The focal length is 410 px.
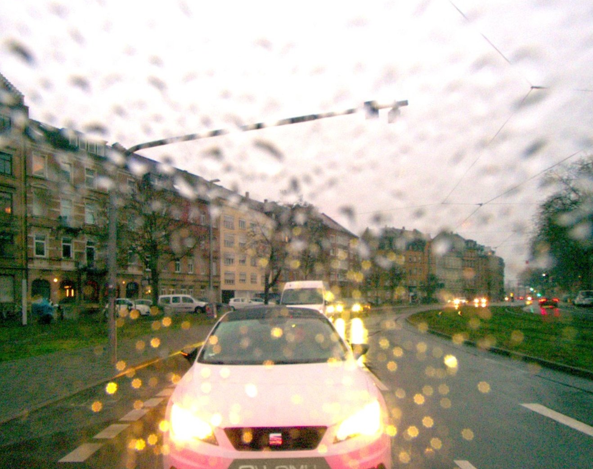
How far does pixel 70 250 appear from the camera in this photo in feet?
143

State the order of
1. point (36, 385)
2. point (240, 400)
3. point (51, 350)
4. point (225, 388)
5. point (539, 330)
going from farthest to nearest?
point (539, 330) → point (51, 350) → point (36, 385) → point (225, 388) → point (240, 400)

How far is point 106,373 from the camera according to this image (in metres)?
8.61

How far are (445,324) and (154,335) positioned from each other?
14.1 metres

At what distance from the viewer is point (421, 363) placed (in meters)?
9.94

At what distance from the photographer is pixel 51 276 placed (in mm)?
35983

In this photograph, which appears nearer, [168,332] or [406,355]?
[406,355]

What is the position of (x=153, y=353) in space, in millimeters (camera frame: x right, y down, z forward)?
(-4484, 3668, 11963)

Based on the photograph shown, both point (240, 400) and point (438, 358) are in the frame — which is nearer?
point (240, 400)

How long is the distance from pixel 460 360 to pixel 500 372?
1.55 m

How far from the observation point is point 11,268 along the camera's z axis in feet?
109

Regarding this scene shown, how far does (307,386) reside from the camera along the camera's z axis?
3319 mm

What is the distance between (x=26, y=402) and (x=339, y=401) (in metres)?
6.04

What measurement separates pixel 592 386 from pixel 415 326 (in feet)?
48.2

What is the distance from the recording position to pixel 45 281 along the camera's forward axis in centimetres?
3671

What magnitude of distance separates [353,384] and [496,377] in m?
6.04

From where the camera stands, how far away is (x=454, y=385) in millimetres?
7325

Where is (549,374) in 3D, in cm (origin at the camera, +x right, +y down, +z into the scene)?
(494, 280, 820)

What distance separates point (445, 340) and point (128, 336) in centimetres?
1249

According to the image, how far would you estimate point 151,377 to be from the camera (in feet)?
28.6

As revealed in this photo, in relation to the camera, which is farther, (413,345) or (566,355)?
(413,345)

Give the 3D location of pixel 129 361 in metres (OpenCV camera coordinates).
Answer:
(-4.52, 3.38, 10.25)

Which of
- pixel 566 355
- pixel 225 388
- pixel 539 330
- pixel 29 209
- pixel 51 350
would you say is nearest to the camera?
pixel 225 388
